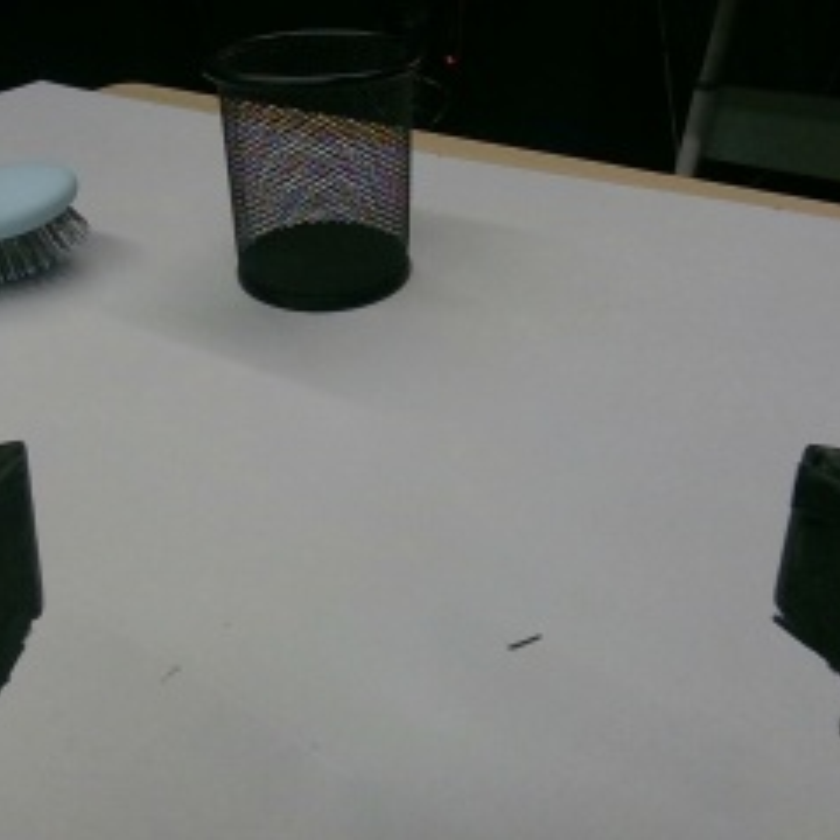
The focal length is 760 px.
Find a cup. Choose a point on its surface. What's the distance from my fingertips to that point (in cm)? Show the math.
Where the fingertips would meet: pixel (397, 462), depth ~ 11.2 cm
Cup: pixel (309, 82), depth ~ 27.4 cm
Ahead = object depth - fingertip depth = 27.4 - 11.2 = 16.2 cm
Right of the fingertips ~ -1.9 cm
Down from the fingertips ~ -12.8 cm
Distance = sqrt(ahead**2 + right**2 + down**2) = sqrt(16.2**2 + (-1.9)**2 + (-12.8)**2) = 20.7 cm
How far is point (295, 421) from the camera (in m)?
0.276
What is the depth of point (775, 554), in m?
0.220
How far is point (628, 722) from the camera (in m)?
0.180
